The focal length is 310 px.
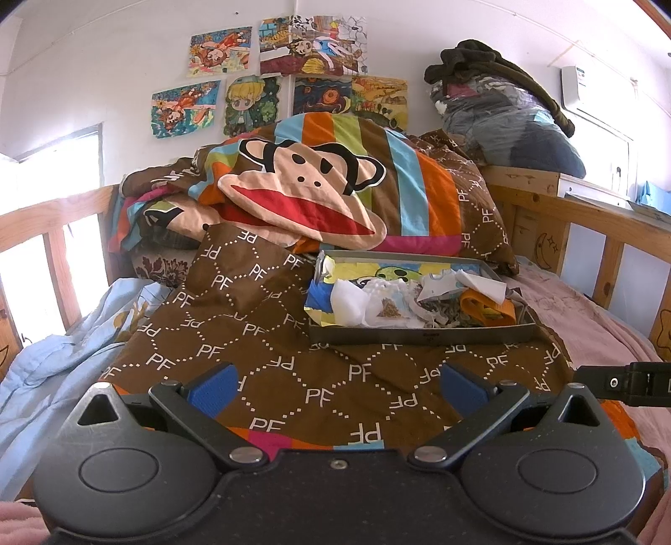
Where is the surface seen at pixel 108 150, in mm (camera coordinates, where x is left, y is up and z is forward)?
(1297, 768, 1268)

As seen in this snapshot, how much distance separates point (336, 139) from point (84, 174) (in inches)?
64.29

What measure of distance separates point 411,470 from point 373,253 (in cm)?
60.1

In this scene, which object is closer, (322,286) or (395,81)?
(322,286)

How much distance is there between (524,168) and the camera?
84.0cm

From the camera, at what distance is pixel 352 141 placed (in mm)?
755

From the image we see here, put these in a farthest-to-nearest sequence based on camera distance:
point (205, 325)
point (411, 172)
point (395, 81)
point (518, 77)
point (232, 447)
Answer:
point (395, 81) → point (518, 77) → point (411, 172) → point (205, 325) → point (232, 447)

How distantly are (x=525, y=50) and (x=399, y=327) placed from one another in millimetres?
1764

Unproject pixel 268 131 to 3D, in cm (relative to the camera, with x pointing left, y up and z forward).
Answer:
(21.0, 46.0, 82.6)

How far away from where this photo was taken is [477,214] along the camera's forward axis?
64.1cm

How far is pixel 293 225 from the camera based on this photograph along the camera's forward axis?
0.606 meters

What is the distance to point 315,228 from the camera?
0.631m

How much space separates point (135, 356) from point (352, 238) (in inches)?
18.17

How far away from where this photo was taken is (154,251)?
59.0cm

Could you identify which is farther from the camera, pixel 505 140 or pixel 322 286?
pixel 505 140

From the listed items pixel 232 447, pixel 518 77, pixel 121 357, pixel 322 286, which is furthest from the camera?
pixel 518 77

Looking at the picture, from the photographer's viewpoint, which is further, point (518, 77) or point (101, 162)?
point (101, 162)

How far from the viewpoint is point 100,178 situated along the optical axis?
132.5cm

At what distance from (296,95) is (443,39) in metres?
0.803

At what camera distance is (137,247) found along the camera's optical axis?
588mm

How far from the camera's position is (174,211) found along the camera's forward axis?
54.3cm

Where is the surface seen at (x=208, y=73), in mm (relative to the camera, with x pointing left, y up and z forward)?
(640, 1046, 1162)

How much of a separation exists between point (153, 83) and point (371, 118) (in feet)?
3.810
